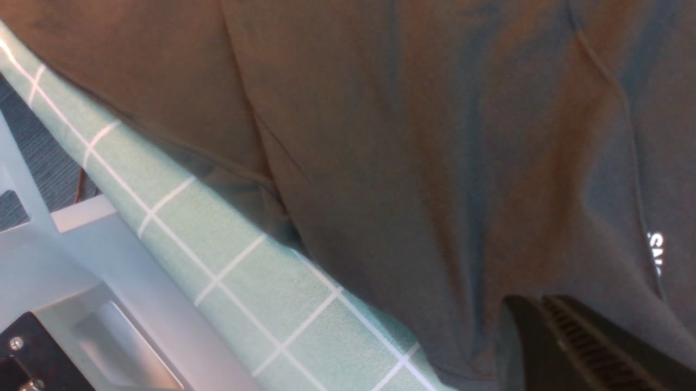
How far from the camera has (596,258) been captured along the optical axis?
0.26 metres

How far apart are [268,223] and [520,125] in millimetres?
147

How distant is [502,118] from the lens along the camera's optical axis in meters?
0.27

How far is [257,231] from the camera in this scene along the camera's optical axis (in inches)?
10.74

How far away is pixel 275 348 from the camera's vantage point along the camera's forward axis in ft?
0.88

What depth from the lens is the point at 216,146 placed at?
0.898 ft

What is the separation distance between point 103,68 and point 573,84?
260 millimetres

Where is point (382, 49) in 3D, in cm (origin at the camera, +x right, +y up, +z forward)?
(1.3, 8.6, 27.2)

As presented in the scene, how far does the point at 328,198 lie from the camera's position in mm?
266

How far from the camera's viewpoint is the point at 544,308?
10.1 centimetres

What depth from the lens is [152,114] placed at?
0.28 metres

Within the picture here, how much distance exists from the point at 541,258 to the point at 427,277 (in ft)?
0.20

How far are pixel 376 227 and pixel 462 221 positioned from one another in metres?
0.05

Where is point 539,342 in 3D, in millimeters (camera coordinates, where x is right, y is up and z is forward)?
(33, -25, 90)

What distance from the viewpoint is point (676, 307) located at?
10.18 inches

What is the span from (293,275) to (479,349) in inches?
4.17

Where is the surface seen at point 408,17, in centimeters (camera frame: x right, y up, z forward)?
(2.8, 10.3, 27.3)

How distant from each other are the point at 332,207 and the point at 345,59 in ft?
0.27
